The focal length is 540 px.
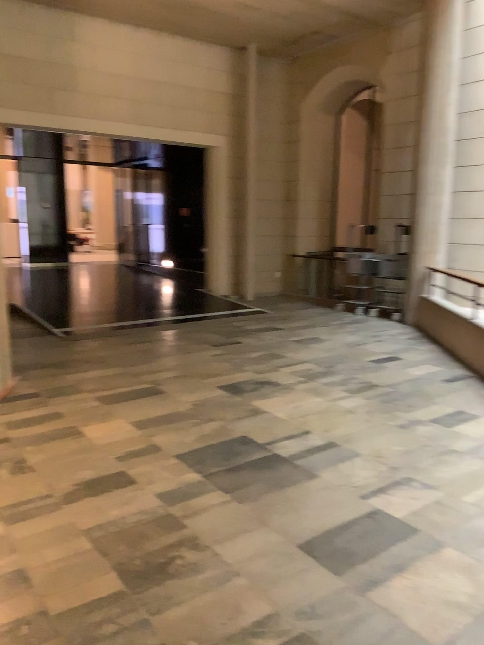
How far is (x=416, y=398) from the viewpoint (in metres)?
4.68

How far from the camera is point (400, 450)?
11.9 ft

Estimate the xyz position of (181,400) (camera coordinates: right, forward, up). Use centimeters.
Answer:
(-53, 461, -69)

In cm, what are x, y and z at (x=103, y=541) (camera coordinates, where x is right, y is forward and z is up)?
(-67, 258, -106)

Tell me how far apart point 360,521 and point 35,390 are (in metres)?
3.16

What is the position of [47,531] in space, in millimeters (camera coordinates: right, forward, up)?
(-964, 2658, -1043)

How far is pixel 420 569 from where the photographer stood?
239 cm

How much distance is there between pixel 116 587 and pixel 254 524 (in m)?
0.76

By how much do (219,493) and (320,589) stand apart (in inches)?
36.4

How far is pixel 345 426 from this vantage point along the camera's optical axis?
4066 mm

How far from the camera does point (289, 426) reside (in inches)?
160

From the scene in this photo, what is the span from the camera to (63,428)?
3.95 meters

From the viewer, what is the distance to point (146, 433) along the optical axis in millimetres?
3900

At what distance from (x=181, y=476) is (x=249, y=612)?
122 cm

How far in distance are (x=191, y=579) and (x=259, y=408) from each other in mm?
2200

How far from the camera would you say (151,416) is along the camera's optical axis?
425 centimetres

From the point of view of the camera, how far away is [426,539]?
2.62m
